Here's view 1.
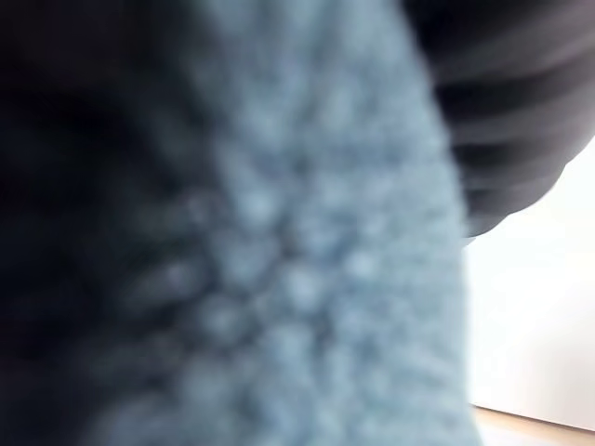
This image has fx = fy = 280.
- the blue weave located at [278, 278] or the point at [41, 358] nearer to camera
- Of the blue weave located at [278, 278] and the point at [41, 358], nearest the camera position is the point at [41, 358].
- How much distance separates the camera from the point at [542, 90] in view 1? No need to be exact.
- The picture puts the point at [542, 90] in view 1 at a depth of 55 millimeters.
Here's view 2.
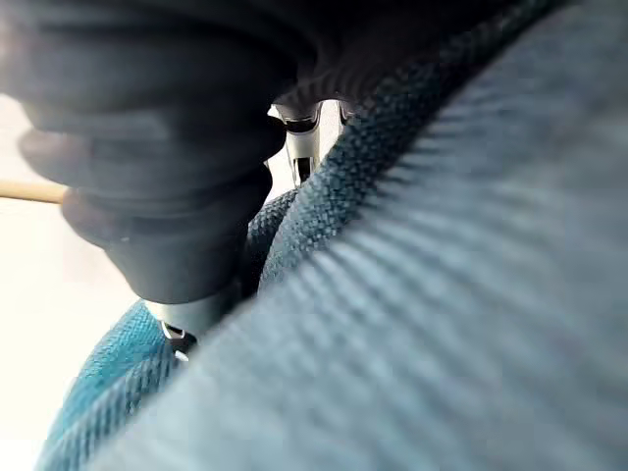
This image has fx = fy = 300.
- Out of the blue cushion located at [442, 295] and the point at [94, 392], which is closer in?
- Checking the blue cushion located at [442, 295] against the point at [94, 392], the one with less depth is the blue cushion located at [442, 295].
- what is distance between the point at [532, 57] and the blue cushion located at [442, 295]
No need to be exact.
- Going straight from the point at [532, 57] to the blue cushion located at [442, 295] covers 42 millimeters.
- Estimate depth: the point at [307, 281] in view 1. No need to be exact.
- Along the camera's viewing axis, the point at [307, 281] in view 1 is 47 millimeters out.
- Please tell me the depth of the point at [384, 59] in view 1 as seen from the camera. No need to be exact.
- The camera sees the point at [384, 59] in view 1 at a depth of 43 millimeters.
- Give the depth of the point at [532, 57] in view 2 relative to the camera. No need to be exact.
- The camera is separated from the point at [532, 57] in view 2 by 48 millimeters.
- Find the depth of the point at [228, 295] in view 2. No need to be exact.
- The camera is separated from the point at [228, 295] in view 2 by 72 millimeters.
